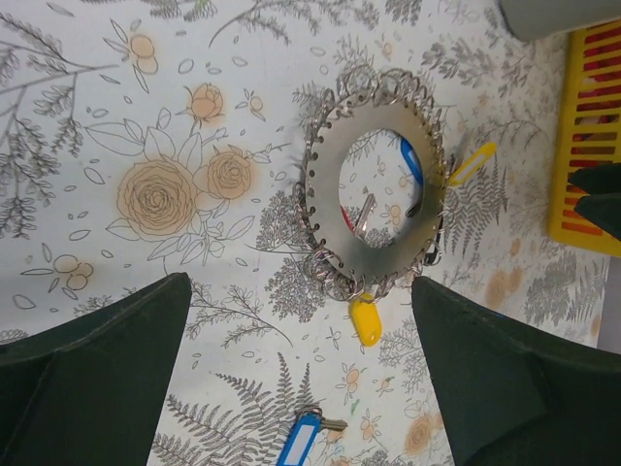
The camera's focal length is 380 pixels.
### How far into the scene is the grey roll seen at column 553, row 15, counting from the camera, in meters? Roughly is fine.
Roughly 0.33 meters.

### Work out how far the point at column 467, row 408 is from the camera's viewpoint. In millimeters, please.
Roughly 99 millimeters.

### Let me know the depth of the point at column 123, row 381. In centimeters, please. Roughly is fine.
I'd estimate 10 centimeters.

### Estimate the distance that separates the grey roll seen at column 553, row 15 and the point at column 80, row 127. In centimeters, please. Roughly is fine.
About 38 centimeters, straight-line.

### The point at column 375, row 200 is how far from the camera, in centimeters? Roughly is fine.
About 28 centimeters from the camera.

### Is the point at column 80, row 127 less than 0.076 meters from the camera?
Nope

